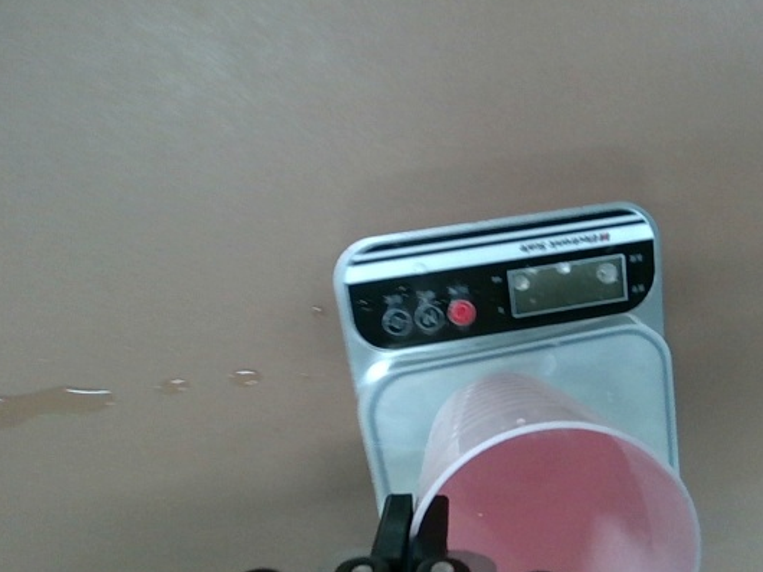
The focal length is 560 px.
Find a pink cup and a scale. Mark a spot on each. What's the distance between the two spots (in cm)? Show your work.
Pink cup: pixel (553, 492), depth ~ 23.5 cm
Scale: pixel (550, 297), depth ~ 25.8 cm
Offset in the image plane ~ 8.3 cm
Depth offset = 25.8 - 23.5 = 2.3 cm
Straight-line distance = sqrt(offset in the image plane**2 + depth offset**2) = sqrt(8.3**2 + 2.3**2) = 8.6 cm
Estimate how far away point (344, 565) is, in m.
0.120
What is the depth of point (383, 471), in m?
0.256
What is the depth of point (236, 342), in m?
0.267
